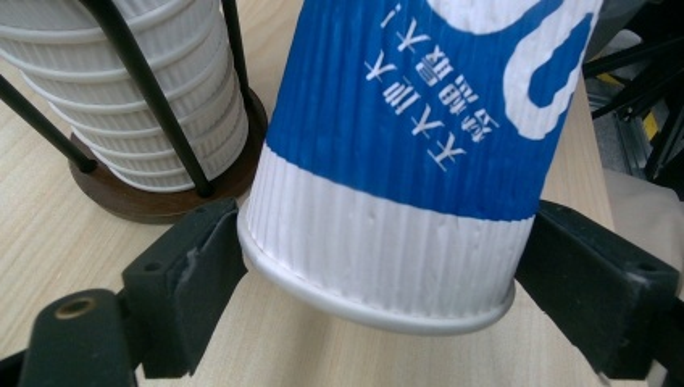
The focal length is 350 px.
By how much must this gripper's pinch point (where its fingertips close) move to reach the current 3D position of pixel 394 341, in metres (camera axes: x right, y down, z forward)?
(0.015, 0.063, 0.053)

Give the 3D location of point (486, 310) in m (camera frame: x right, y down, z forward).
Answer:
(0.030, 0.025, 0.074)

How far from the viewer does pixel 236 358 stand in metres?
0.16

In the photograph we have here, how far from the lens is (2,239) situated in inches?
6.69

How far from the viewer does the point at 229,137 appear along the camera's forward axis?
0.577ft

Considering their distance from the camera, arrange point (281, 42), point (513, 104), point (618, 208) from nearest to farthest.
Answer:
point (513, 104) → point (281, 42) → point (618, 208)

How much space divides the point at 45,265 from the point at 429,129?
19.5cm

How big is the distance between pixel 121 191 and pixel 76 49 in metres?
0.09

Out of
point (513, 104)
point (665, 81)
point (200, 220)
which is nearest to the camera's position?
point (513, 104)

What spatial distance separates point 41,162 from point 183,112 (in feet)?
0.38

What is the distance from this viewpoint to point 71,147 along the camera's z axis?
166 mm

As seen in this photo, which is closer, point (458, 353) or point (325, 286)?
point (325, 286)

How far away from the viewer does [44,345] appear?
1.97 inches

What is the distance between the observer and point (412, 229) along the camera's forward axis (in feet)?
0.21

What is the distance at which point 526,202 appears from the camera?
0.07 metres

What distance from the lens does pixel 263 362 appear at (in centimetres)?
15.7

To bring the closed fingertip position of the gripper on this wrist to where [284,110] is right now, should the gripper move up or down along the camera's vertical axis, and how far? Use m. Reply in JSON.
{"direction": "up", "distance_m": 0.024}

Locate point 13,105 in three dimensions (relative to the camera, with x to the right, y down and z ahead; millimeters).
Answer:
(-129, -35, 136)

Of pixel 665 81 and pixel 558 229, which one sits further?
pixel 665 81

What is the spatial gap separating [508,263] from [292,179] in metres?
0.05

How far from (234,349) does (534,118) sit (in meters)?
0.15

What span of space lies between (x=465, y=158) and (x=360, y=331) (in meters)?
0.13

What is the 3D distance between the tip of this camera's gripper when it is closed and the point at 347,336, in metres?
0.08

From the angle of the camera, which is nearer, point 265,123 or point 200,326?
point 200,326

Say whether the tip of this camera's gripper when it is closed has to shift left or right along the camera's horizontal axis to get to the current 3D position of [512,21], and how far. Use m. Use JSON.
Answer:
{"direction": "right", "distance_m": 0.018}

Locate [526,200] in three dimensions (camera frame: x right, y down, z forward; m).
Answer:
(0.037, 0.001, 0.070)

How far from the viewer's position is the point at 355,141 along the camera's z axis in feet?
0.20
